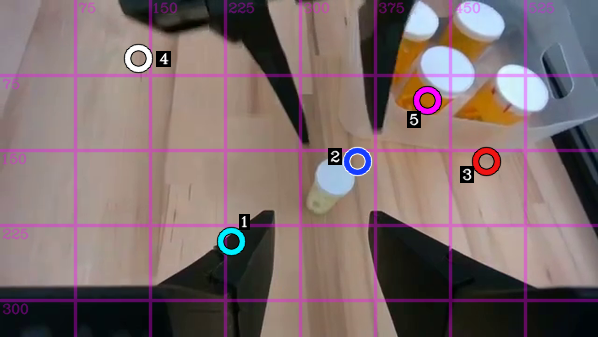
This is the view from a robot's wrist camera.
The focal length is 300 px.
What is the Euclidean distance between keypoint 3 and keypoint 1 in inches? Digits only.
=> 11.5
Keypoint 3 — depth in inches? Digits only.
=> 11.4
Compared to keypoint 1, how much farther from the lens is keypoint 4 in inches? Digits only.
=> 8.7
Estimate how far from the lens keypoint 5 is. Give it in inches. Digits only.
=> 9.6
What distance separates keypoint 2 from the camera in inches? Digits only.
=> 10.7
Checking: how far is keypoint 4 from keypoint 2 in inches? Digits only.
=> 9.4
